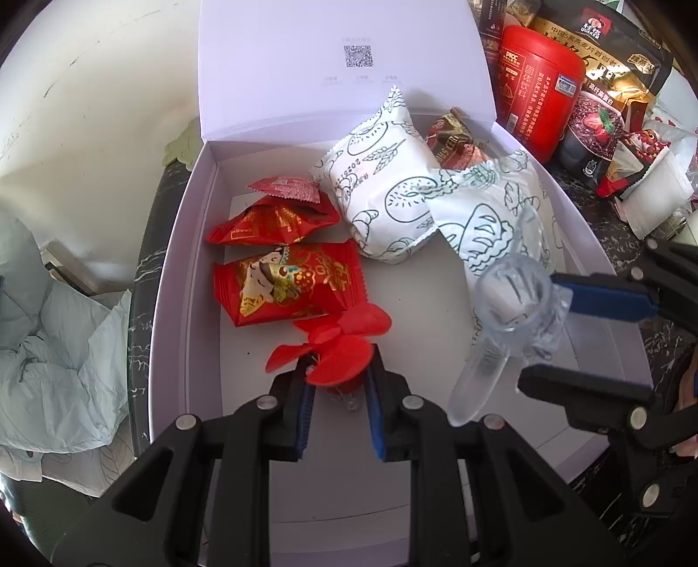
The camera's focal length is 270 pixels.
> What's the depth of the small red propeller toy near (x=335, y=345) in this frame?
10.7 cm
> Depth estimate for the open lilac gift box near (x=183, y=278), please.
10.7 cm
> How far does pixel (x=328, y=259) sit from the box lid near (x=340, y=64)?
13.5 cm
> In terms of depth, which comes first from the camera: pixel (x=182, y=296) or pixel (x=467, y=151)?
pixel (x=182, y=296)
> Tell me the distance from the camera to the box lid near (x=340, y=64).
13.8 cm
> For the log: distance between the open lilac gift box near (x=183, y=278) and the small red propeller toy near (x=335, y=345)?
7.5 cm
